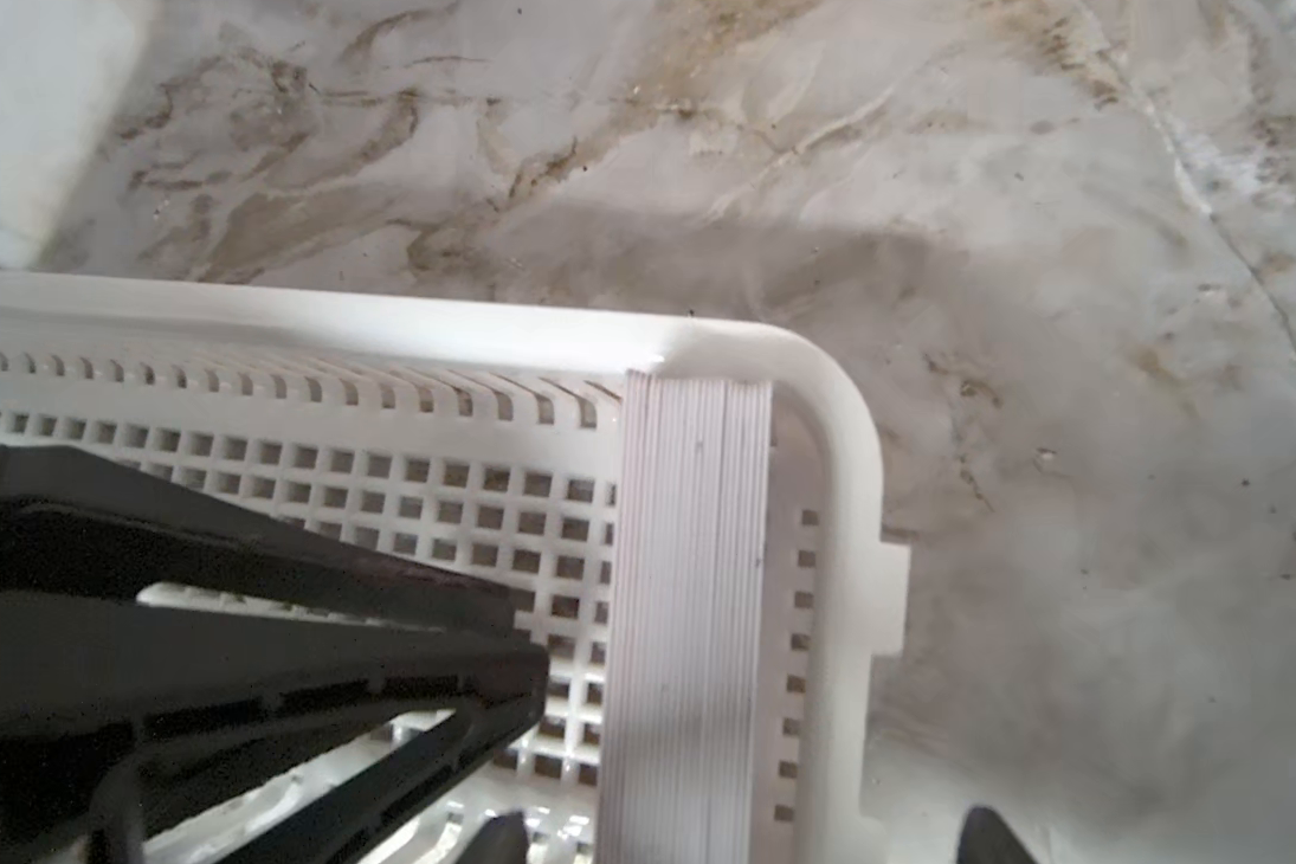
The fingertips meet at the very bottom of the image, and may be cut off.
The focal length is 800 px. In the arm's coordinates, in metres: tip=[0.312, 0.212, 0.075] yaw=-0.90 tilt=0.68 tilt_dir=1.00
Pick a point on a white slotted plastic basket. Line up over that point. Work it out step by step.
White slotted plastic basket: pixel (416, 425)
Spot straight below the gripper: (736, 854)
Error right in the image ≈ -0.084 m
Error up in the image ≈ 0.059 m
Image right, in the arm's axes = (cos(yaw), sin(yaw)) = (cos(-0.90), sin(-0.90)) = (0.622, -0.783)
Image up, in the arm's axes = (-sin(yaw), cos(yaw)) = (0.783, 0.622)
Move = error right × image right + error up × image up = -0.084 × (0.622, -0.783) + 0.059 × (0.783, 0.622) = (-0.006, 0.102) m
New position = tip + move = (0.312, 0.212) + (-0.006, 0.102) = (0.306, 0.314) m
Distance to move = √((-0.006)² + 0.102²) = 0.102 m
Lined up before the move (within 0.02 m)? 0.102 ≥ 0.02, so no
